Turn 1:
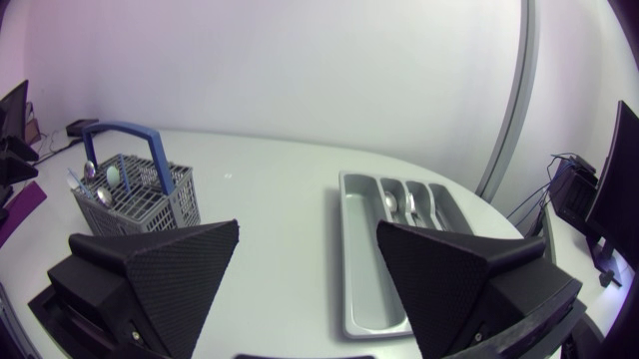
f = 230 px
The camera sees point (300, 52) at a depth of 65.4 centimeters.
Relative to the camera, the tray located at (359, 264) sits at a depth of 35.1 centimeters.
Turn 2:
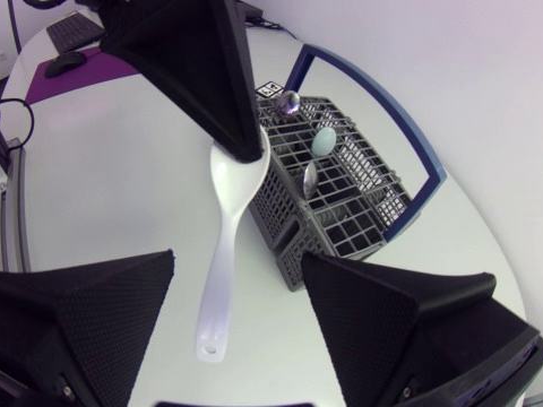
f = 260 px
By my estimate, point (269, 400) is 22.6 centimeters from the camera.
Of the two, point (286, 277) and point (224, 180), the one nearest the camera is point (224, 180).
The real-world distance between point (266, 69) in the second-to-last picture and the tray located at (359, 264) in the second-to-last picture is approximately 63.3 centimeters.
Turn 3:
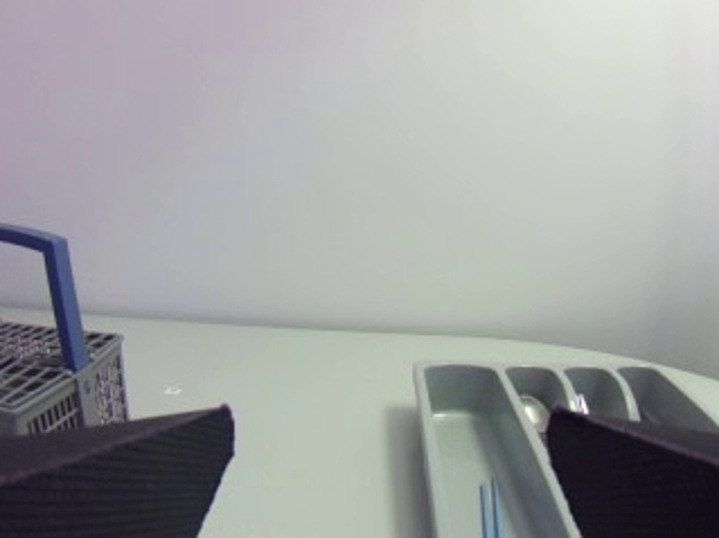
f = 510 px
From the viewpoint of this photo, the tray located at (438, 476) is 32.7 centimeters away.
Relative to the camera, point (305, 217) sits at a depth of 79.4 centimeters.
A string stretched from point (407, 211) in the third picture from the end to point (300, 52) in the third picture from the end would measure 56.0 centimeters.
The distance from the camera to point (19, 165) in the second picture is 25.8 centimeters.
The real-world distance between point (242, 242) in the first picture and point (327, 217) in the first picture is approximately 17.9 centimeters.
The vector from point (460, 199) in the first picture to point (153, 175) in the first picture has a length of 74.2 centimeters.
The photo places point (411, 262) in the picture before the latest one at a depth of 38.2 centimeters.
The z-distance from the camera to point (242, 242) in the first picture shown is 36.9 centimeters.
